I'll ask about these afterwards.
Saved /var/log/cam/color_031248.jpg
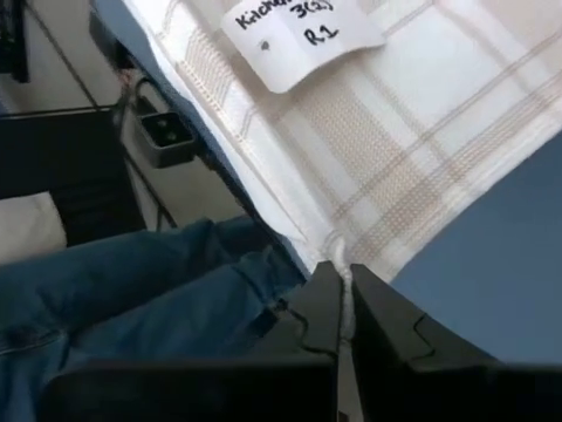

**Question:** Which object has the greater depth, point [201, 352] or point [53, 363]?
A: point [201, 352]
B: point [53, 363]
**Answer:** A

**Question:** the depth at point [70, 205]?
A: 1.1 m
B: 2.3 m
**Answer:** B

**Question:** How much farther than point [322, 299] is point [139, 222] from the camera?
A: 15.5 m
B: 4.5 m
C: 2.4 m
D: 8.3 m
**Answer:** C

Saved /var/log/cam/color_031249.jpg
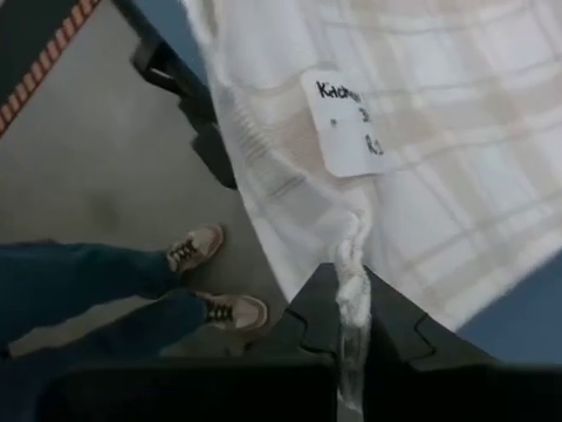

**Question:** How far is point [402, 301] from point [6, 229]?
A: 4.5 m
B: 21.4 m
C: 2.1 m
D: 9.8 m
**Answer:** C

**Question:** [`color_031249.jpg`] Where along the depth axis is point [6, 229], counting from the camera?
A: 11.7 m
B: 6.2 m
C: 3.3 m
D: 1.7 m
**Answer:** D

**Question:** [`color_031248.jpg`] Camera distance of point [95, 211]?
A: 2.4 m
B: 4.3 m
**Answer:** A

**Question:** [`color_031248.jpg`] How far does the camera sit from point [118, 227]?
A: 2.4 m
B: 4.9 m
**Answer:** A

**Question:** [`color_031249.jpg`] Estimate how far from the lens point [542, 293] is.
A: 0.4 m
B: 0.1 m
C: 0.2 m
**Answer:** C

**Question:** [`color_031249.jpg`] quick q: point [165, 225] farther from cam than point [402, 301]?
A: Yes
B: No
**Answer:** A

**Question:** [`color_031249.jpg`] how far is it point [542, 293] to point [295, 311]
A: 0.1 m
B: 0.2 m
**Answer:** B

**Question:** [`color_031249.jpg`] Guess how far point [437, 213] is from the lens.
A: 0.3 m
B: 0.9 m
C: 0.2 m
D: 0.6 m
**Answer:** C

